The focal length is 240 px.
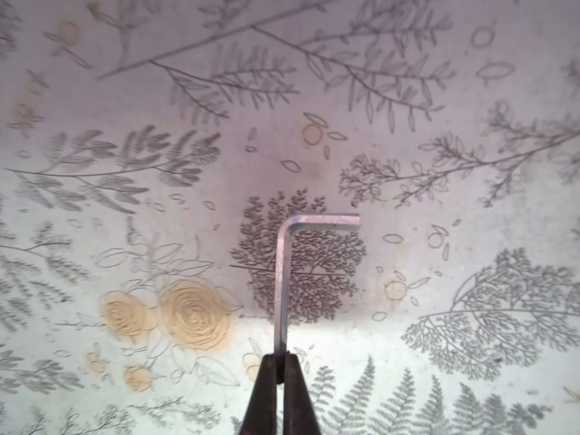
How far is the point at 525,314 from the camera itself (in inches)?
4.12

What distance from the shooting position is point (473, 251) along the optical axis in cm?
10.1

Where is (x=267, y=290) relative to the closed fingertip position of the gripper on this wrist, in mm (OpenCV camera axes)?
(-6, -22, 23)

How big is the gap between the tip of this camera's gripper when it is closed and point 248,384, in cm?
5.0

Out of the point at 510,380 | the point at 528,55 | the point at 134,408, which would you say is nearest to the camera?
the point at 528,55

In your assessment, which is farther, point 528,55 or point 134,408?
point 134,408

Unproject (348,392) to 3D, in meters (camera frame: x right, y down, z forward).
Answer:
(0.030, 0.084, 0.122)

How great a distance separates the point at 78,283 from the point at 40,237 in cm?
2.9

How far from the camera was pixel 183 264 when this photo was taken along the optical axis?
11.6 cm

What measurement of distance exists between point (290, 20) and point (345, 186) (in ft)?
0.20

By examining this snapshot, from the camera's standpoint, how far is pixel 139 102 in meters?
0.10

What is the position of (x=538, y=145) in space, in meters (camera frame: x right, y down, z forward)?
(0.088, -0.024, 0.092)

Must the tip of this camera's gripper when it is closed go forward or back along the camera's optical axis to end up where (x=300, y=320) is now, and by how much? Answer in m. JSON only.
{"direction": "forward", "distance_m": 0.024}

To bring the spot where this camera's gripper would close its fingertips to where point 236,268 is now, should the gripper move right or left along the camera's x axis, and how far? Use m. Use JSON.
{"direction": "left", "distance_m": 0.021}

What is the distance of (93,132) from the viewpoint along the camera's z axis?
107mm

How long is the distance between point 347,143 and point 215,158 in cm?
5.5

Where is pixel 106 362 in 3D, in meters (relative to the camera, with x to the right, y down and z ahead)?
(-0.108, 0.080, 0.135)

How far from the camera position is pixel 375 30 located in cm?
8.9

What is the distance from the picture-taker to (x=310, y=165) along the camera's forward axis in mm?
100

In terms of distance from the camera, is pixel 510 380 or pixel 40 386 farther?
pixel 40 386

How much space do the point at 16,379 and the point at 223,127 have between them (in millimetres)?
207

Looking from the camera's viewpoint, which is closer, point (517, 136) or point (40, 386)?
point (517, 136)

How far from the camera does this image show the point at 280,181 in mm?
103

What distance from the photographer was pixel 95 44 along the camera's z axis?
0.10 meters

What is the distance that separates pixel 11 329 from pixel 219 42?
0.638 feet

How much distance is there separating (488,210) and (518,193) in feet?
0.04

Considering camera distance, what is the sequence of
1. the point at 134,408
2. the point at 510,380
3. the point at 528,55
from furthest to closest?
the point at 134,408, the point at 510,380, the point at 528,55
